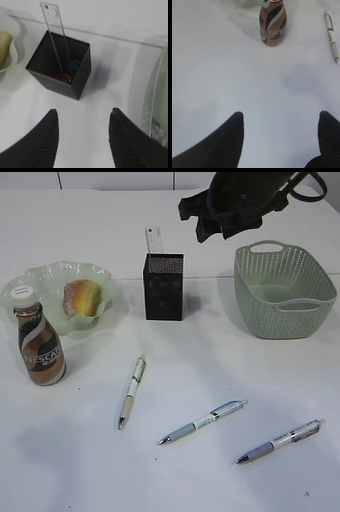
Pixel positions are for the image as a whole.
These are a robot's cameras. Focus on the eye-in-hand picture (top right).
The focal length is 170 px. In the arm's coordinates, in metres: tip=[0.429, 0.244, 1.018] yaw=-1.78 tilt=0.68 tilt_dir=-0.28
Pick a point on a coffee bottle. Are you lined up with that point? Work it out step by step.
Coffee bottle: at (272, 23)
Spot straight below the gripper: (271, 129)
Gap right in the picture ≈ -0.005 m
Gap up in the picture ≈ 0.187 m
Picture right, in the arm's axes = (cos(yaw), sin(yaw)) = (cos(-1.78), sin(-1.78)) = (-0.208, -0.978)
Picture up, in the arm's axes = (-sin(yaw), cos(yaw)) = (0.978, -0.208)
Move = gap right × picture right + gap up × picture up = -0.005 × (-0.208, -0.978) + 0.187 × (0.978, -0.208) = (0.184, -0.034) m
Target = tip + move = (0.429, 0.244) + (0.184, -0.034) = (0.613, 0.210) m
Length of the move = √(0.184² + (-0.034)²) = 0.187 m
Lined up (within 0.02 m)? 0.187 ≥ 0.02, so no
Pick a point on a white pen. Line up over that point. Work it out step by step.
White pen: at (331, 36)
Spot straight below the gripper: (271, 129)
Gap right in the picture ≈ 0.138 m
Gap up in the picture ≈ 0.220 m
Picture right, in the arm's axes = (cos(yaw), sin(yaw)) = (cos(-1.78), sin(-1.78)) = (-0.208, -0.978)
Picture up, in the arm's axes = (-sin(yaw), cos(yaw)) = (0.978, -0.208)
Move = gap right × picture right + gap up × picture up = 0.138 × (-0.208, -0.978) + 0.220 × (0.978, -0.208) = (0.186, -0.181) m
Target = tip + move = (0.429, 0.244) + (0.186, -0.181) = (0.615, 0.063) m
Length of the move = √(0.186² + (-0.181)²) = 0.260 m
Already lined up (within 0.02 m)? 0.260 ≥ 0.02, so no
